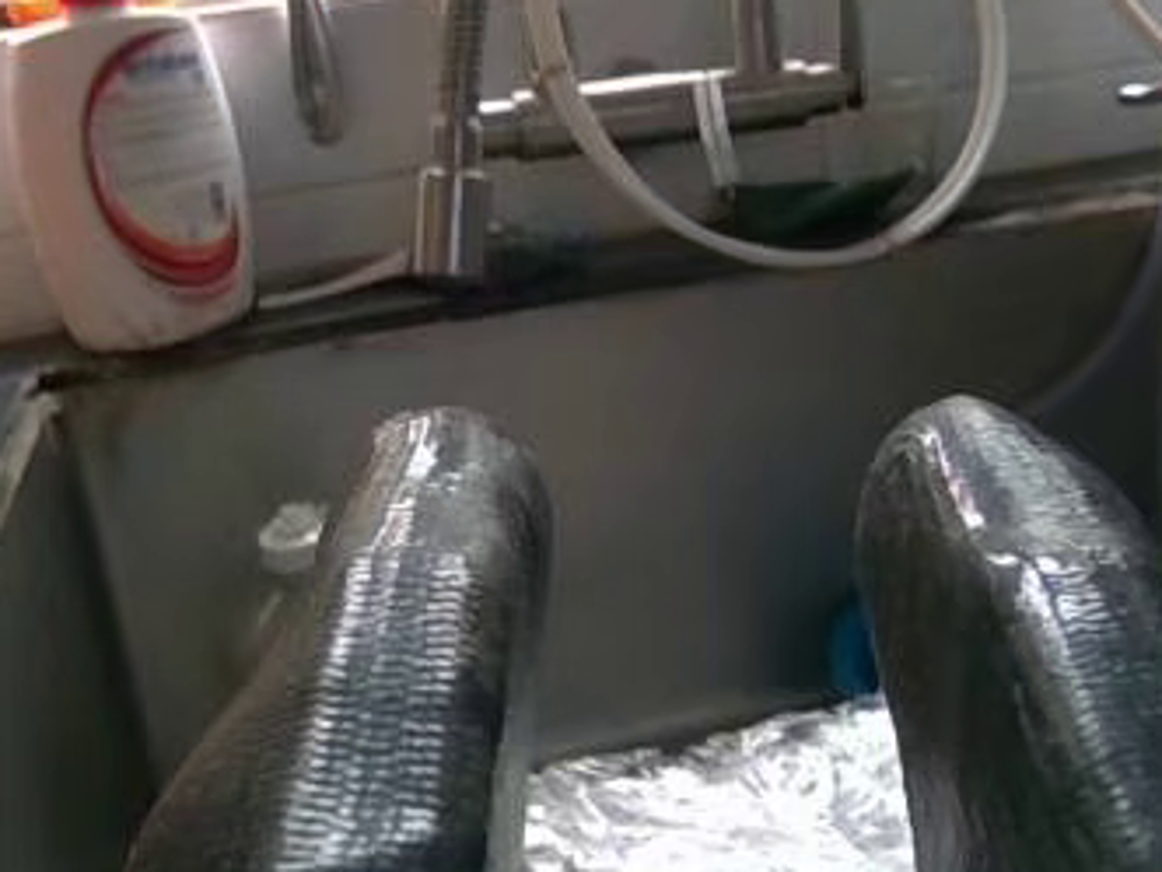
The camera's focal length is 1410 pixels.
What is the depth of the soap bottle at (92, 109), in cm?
54.3
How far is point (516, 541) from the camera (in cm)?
8.5
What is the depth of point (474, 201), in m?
0.44
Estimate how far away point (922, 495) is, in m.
0.09
